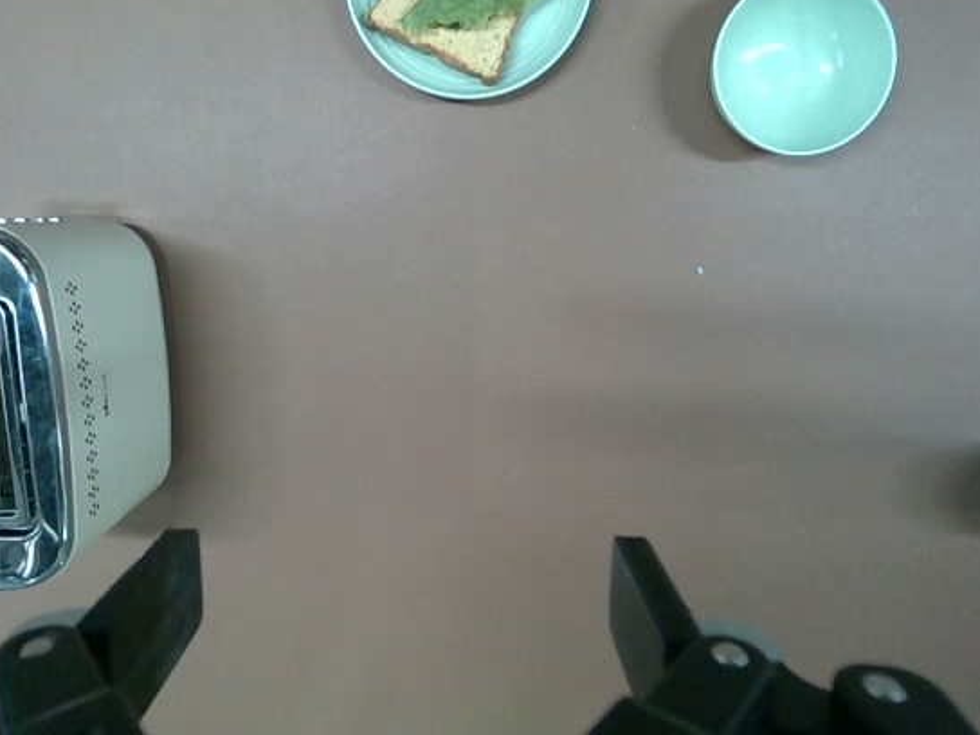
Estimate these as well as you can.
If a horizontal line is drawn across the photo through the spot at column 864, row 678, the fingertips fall above it.
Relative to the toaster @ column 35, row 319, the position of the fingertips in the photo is lower.
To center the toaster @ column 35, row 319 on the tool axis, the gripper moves 25.8 cm to the left and 3.1 cm up.
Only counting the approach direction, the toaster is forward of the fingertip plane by 28.5 cm.
